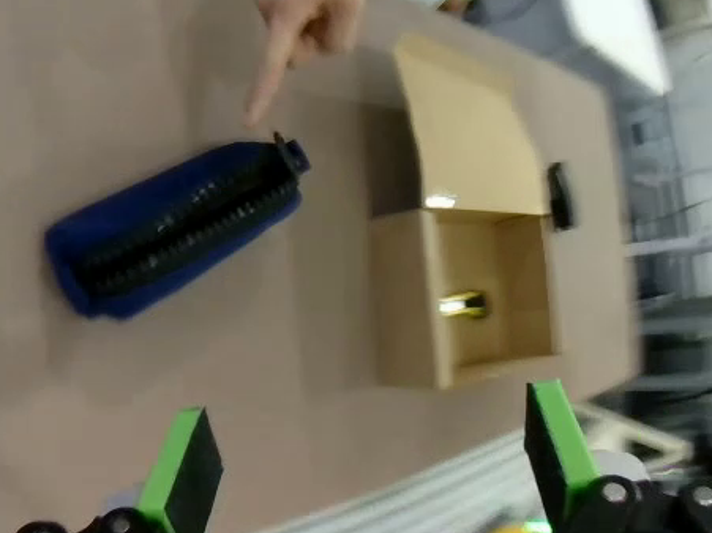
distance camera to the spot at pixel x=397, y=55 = 0.57 meters
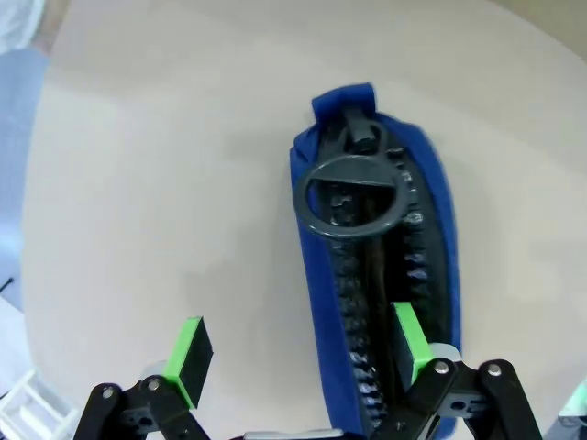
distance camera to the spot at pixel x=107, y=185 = 0.23 meters
